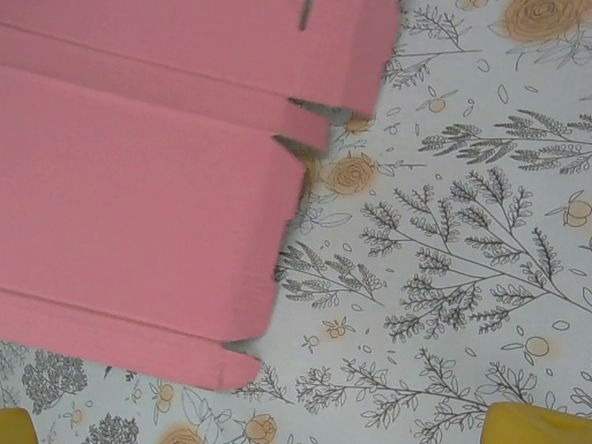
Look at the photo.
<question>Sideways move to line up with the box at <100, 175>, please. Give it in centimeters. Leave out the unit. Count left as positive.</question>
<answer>9.0</answer>
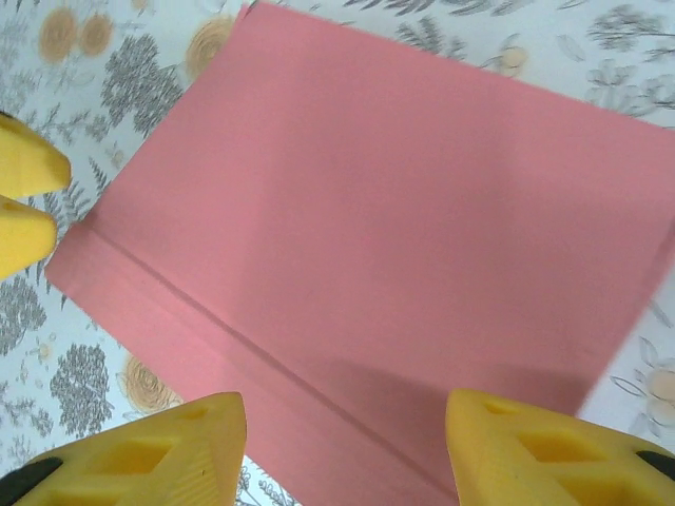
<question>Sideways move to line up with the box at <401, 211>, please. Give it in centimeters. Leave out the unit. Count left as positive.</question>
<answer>-2.0</answer>
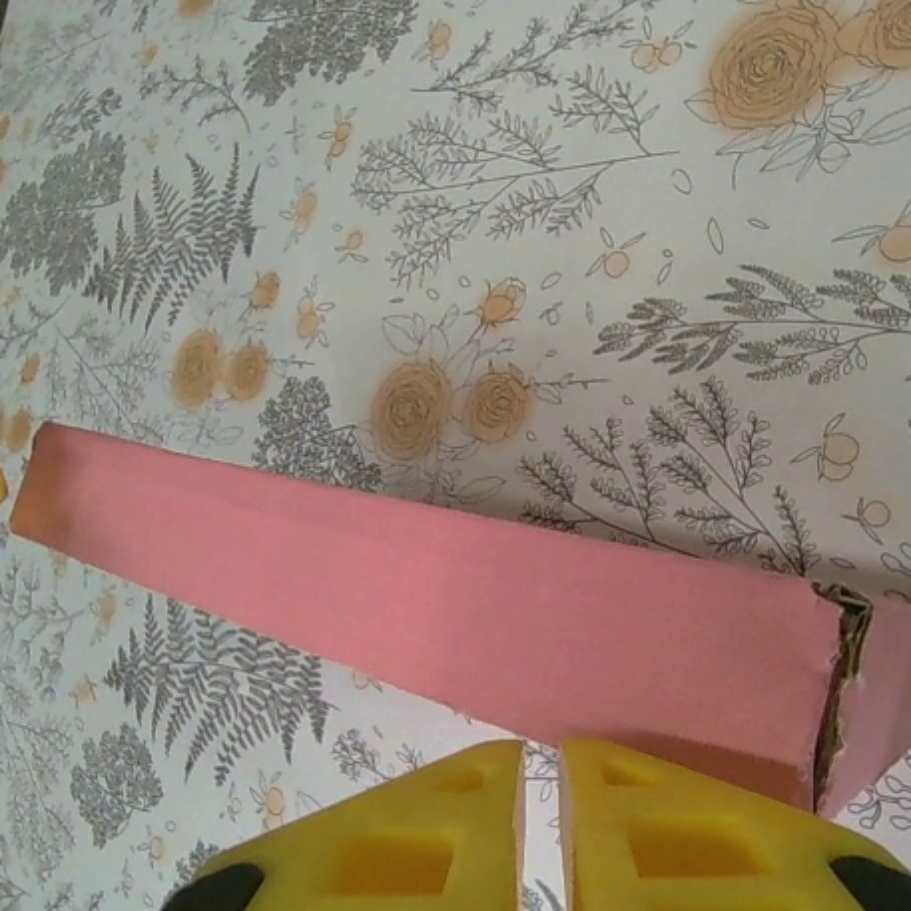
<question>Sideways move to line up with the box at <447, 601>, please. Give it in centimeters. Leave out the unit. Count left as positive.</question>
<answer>1.4</answer>
